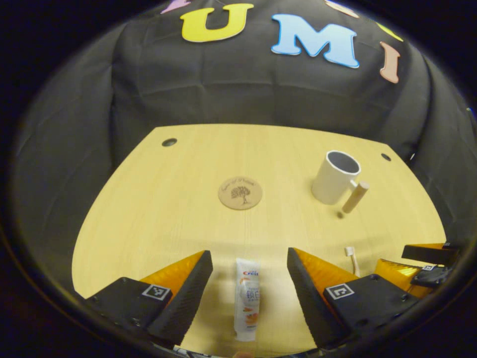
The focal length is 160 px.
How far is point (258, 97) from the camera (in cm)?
65.1
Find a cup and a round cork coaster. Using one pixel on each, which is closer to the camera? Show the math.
Cup: at (340, 173), depth ≈ 27.7 cm
Round cork coaster: at (240, 192), depth ≈ 36.6 cm
Compare the depths: 27.7 < 36.6
Closer to the camera: cup
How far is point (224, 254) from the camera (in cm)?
25.0
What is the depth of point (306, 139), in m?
0.597
